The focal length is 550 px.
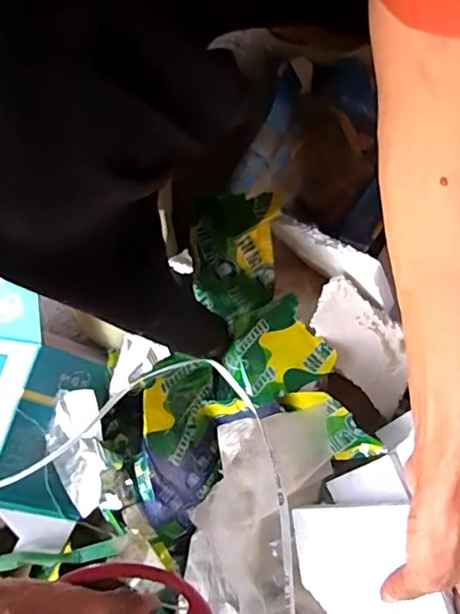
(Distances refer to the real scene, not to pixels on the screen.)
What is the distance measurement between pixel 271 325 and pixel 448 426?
16.6cm

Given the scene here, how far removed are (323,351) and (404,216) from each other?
6.27 inches

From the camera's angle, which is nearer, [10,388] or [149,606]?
[149,606]

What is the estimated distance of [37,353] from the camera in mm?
450

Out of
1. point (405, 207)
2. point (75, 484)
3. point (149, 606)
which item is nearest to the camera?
point (405, 207)

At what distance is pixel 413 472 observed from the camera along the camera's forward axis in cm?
31.9

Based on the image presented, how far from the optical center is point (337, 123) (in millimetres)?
543

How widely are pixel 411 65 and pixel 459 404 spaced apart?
0.17 meters

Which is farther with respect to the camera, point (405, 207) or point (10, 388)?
point (10, 388)

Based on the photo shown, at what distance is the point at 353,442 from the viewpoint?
1.333 ft

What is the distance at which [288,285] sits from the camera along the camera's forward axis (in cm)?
46.0

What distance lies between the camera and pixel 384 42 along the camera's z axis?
25.5cm

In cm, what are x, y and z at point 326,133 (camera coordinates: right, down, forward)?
(9.7, -17.2, 54.1)

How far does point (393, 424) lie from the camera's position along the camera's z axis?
1.428 feet

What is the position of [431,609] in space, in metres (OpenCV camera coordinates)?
(0.128, 0.192, 0.332)

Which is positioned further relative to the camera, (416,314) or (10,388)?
(10,388)

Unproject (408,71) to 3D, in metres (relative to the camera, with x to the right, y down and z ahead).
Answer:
(0.084, -0.109, 0.250)

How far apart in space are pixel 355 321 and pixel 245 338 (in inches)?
3.33

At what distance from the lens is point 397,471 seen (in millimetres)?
391

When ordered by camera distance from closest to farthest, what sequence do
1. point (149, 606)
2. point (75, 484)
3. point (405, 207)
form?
point (405, 207)
point (149, 606)
point (75, 484)

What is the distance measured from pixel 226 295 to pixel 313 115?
228 mm

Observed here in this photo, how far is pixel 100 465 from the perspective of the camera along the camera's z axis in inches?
15.56

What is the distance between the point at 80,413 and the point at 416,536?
246 millimetres
